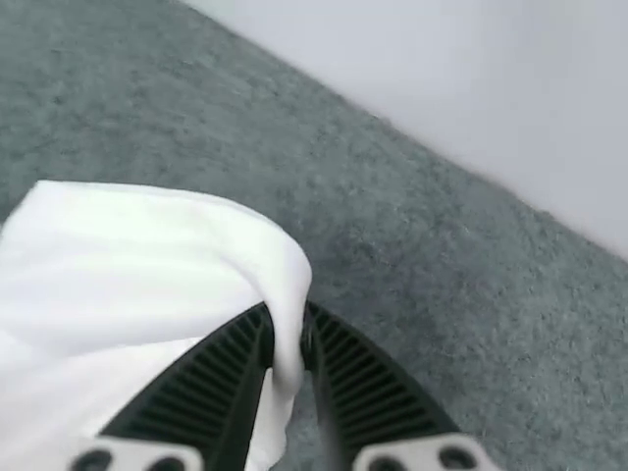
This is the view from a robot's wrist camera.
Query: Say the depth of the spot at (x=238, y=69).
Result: Maybe 29.7 centimeters.
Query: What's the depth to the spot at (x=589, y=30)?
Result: Maybe 21.6 centimeters.
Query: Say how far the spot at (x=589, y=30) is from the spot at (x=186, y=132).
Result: About 22.3 centimeters apart.
